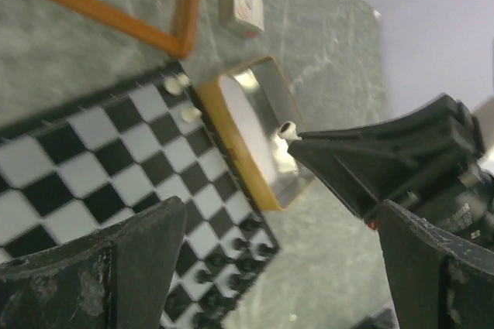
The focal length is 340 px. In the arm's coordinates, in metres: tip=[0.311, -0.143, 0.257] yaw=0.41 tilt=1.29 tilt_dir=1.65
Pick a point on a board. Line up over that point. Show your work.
Board: at (71, 169)
Where the gripper would land: (94, 224)
Offset right in the picture ~ -0.026 m
Offset up in the picture ~ 0.046 m
Picture right, in the arm's axes = (cos(yaw), sin(yaw)) = (cos(0.41), sin(0.41)) = (0.917, 0.399)
Picture up, in the arm's axes = (-sin(yaw), cos(yaw)) = (-0.399, 0.917)
Move = offset right * picture right + offset up * picture up = -0.026 * (0.917, 0.399) + 0.046 * (-0.399, 0.917) = (-0.042, 0.032) m
Target = tip + move = (0.311, -0.143) + (-0.042, 0.032) = (0.269, -0.111) m
Distance to move = sqrt((-0.042)**2 + 0.032**2) = 0.053 m
Lined up to begin with (within 0.02 m)? 0.053 >= 0.02, so no
